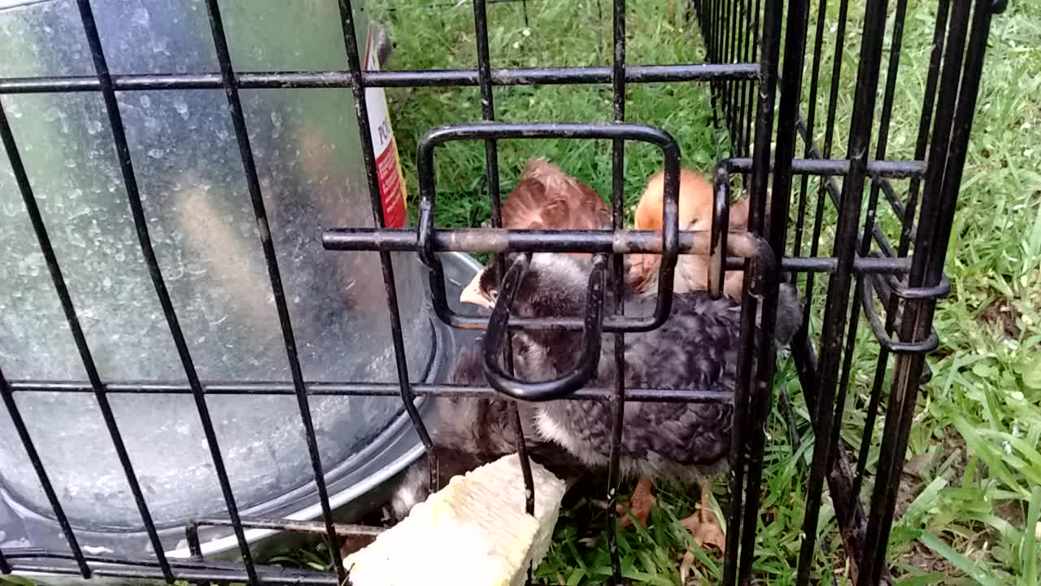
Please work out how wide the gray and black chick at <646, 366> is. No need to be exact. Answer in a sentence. In reality, the gray and black chick at <646, 366> is 0.08 metres wide.
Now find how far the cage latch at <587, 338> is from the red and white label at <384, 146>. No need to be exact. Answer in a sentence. Going straight from the red and white label at <384, 146> to the cage latch at <587, 338> covers 0.19 metres.
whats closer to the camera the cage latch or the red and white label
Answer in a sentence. Between the cage latch and the red and white label, the one that comes first in depth is the cage latch.
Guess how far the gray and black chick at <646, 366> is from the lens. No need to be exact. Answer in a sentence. The gray and black chick at <646, 366> lies at roughly 0.53 metres from the camera.
